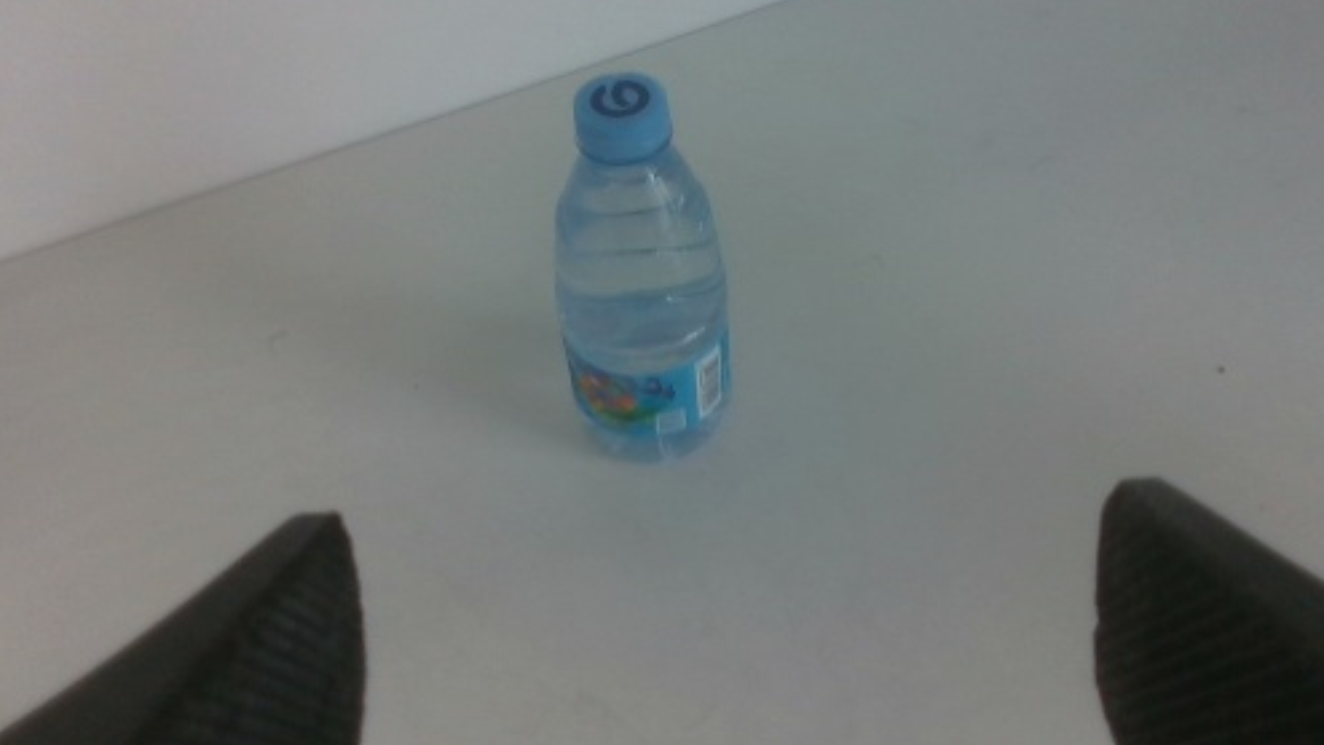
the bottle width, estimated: 2 inches
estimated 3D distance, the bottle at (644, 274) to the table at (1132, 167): 12 inches
